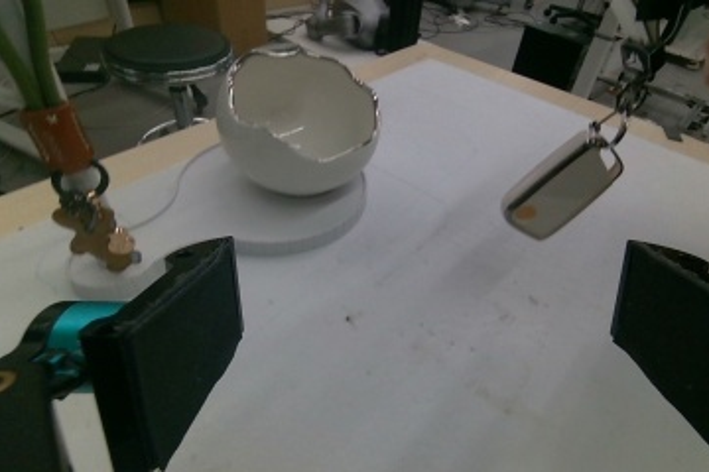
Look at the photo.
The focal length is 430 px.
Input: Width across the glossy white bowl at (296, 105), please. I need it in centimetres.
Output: 12.2
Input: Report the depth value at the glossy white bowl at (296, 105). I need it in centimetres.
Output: 40.1
